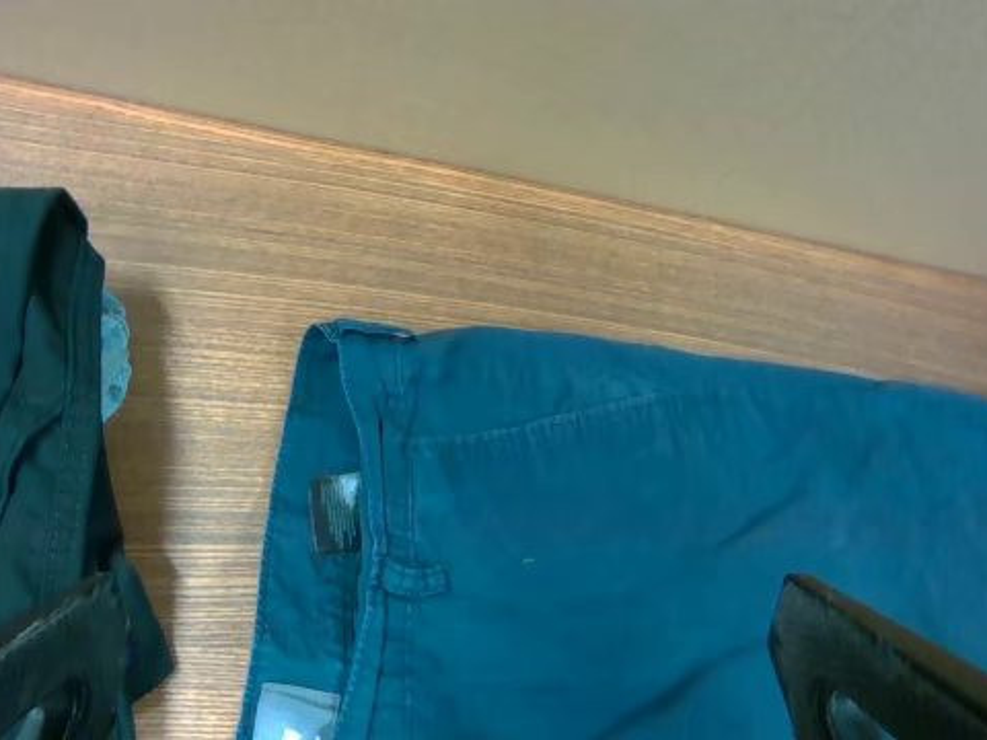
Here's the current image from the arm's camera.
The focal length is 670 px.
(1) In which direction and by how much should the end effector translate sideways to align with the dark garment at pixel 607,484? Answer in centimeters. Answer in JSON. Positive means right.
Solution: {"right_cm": 7.9}
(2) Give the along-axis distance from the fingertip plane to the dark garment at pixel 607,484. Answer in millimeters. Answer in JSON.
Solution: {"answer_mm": 213}
